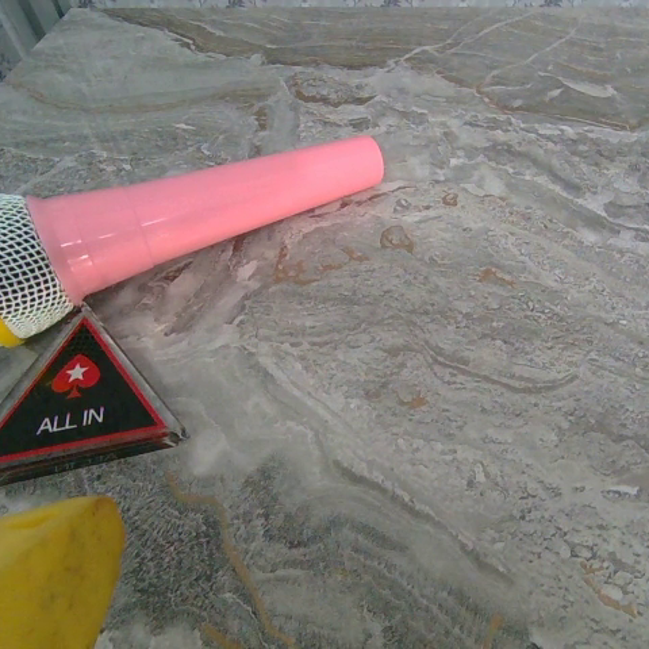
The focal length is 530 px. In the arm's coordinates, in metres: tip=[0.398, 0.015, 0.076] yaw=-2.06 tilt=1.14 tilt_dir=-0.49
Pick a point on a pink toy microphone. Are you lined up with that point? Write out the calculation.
Pink toy microphone: at (195, 210)
Where the gripper would land if lowered vertically: (387, 602)
Error right in the image ≈ -0.068 m
Error up in the image ≈ 0.123 m
Image right, in the arm's axes = (cos(yaw), sin(yaw)) = (cos(-2.06), sin(-2.06)) = (-0.470, -0.883)
Image up, in the arm's axes = (-sin(yaw), cos(yaw)) = (0.883, -0.470)
Move = error right · image right + error up · image up = -0.068 · (-0.470, -0.883) + 0.123 · (0.883, -0.470) = (0.141, 0.002) m
New position = tip + move = (0.398, 0.015) + (0.141, 0.002) = (0.539, 0.017) m
Length of the move = √(0.141² + 0.002²) = 0.141 m
Lined up (within 0.02 m)? 0.141 ≥ 0.02, so no
